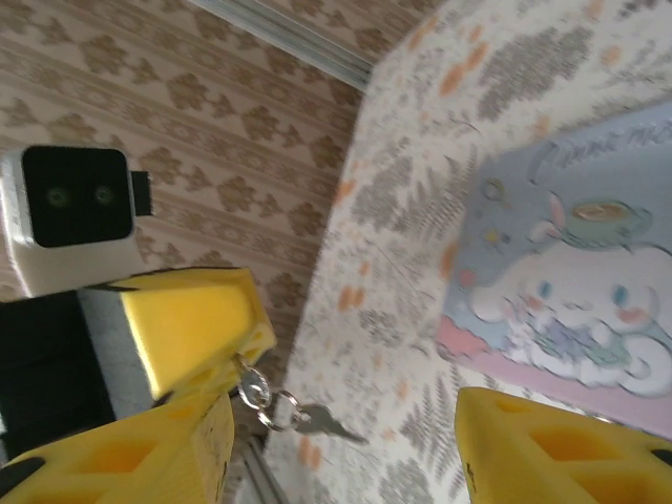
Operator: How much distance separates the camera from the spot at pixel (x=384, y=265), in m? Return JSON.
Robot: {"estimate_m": 0.490}
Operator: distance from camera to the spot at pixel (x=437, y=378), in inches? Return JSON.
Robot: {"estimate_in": 13.7}
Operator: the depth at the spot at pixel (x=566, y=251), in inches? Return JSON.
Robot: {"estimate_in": 7.3}
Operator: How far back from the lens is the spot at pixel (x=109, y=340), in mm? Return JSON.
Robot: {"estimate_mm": 137}
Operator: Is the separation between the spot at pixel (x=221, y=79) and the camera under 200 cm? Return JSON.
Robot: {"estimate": true}
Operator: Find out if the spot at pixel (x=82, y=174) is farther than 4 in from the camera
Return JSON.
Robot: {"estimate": true}
